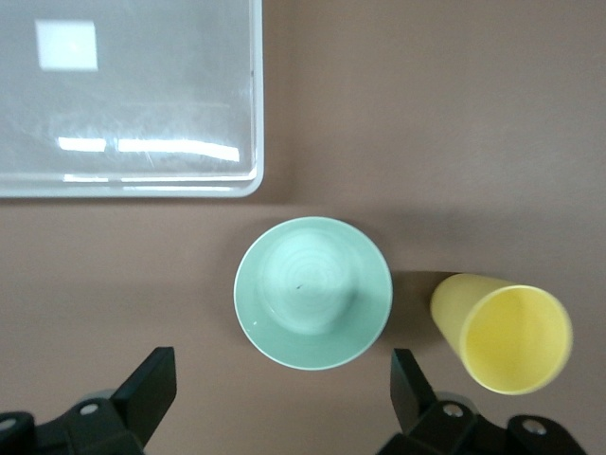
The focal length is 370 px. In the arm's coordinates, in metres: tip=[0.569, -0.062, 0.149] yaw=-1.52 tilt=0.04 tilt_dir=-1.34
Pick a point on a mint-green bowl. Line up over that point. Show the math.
Mint-green bowl: pixel (314, 291)
Where the gripper would land: (288, 288)
Gap right in the picture ~ 0.023 m
Gap up in the picture ~ -0.003 m
Picture right, in the arm's axes = (cos(yaw), sin(yaw)) = (cos(-1.52), sin(-1.52)) = (0.051, -0.999)
Picture up, in the arm's axes = (-sin(yaw), cos(yaw)) = (0.999, 0.051)
Move = gap right * picture right + gap up * picture up = 0.023 * (0.051, -0.999) + (-0.003) * (0.999, 0.051) = (-0.002, -0.023) m
Target = tip + move = (0.569, -0.062) + (-0.002, -0.023) = (0.567, -0.085) m
Length of the move = sqrt((-0.002)**2 + (-0.023)**2) = 0.023 m
Lined up before the move (within 0.02 m)? 0.023 >= 0.02, so no
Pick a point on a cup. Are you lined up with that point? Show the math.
Cup: pixel (507, 331)
Where the gripper would land: (288, 288)
Gap right in the picture ~ 0.182 m
Gap up in the picture ~ -0.034 m
Picture right, in the arm's axes = (cos(yaw), sin(yaw)) = (cos(-1.52), sin(-1.52)) = (0.051, -0.999)
Picture up, in the arm's axes = (-sin(yaw), cos(yaw)) = (0.999, 0.051)
Move = gap right * picture right + gap up * picture up = 0.182 * (0.051, -0.999) + (-0.034) * (0.999, 0.051) = (-0.025, -0.184) m
Target = tip + move = (0.569, -0.062) + (-0.025, -0.184) = (0.544, -0.246) m
Length of the move = sqrt((-0.025)**2 + (-0.184)**2) = 0.186 m
Lined up (within 0.02 m)? 0.186 >= 0.02, so no
